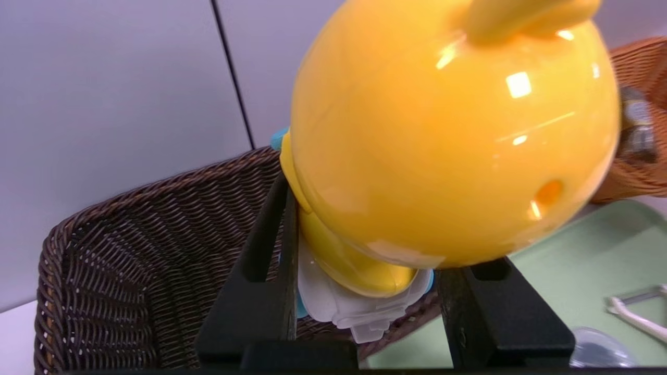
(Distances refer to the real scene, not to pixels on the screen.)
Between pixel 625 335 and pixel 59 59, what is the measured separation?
1.663ft

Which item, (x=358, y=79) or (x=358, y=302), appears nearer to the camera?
(x=358, y=79)

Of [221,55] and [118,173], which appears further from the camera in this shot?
[118,173]

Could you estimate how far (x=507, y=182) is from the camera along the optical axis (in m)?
0.06

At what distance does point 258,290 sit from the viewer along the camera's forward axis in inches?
3.30

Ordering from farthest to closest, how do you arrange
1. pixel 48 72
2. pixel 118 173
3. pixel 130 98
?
pixel 118 173 → pixel 130 98 → pixel 48 72

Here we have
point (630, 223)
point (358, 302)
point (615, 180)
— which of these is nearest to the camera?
point (358, 302)

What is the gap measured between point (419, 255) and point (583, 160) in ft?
0.12

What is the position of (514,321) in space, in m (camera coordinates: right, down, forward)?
(0.042, 0.030, 0.077)

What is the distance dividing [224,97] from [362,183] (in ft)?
0.75

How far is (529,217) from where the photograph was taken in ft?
0.22

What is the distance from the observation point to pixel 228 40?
0.775 feet

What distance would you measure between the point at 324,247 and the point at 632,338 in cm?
37.1

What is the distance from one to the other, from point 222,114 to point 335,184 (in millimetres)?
231

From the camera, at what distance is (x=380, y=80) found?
6.1cm

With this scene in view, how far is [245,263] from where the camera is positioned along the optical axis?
0.09m

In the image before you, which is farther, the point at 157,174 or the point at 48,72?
the point at 157,174

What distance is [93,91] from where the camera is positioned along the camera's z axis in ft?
0.73

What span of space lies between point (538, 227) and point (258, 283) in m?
0.07

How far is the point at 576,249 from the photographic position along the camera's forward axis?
0.37 m

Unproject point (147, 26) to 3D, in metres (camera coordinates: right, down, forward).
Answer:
(-0.117, -0.103, 0.209)

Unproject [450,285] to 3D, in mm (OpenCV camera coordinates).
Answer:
(35, 29, 100)

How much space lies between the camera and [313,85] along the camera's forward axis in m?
0.07
